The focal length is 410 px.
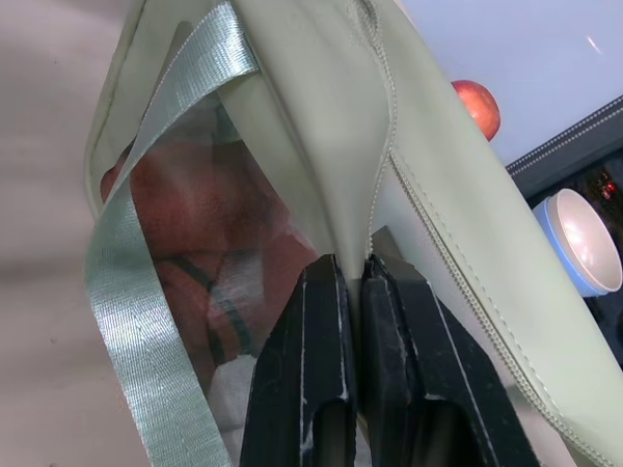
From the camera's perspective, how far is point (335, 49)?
10.4 centimetres

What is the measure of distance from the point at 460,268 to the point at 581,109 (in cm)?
78.4

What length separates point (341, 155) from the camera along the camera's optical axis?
0.09 m

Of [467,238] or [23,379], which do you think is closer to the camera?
[467,238]

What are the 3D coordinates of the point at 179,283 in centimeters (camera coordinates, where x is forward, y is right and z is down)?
(16.2, -5.2, 2.0)

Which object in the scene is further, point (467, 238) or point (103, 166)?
point (103, 166)

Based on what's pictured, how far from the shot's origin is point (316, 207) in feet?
0.31

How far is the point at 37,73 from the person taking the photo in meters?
0.22

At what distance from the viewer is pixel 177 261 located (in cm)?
16.4

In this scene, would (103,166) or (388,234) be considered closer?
(388,234)

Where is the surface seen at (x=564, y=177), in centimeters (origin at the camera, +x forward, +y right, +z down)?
(77.4, 48.1, -10.6)

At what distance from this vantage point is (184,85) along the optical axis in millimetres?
104

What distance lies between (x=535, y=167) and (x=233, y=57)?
2.646 feet

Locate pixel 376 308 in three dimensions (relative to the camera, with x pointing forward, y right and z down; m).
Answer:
(0.073, 0.011, 0.013)

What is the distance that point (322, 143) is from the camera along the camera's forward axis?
92 mm

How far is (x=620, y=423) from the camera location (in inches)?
3.86

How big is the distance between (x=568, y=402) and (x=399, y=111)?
8.7cm

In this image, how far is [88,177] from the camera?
0.19 m

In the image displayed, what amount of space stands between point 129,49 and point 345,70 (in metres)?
0.09

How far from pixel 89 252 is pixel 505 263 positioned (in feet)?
0.47

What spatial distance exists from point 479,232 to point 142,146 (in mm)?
98
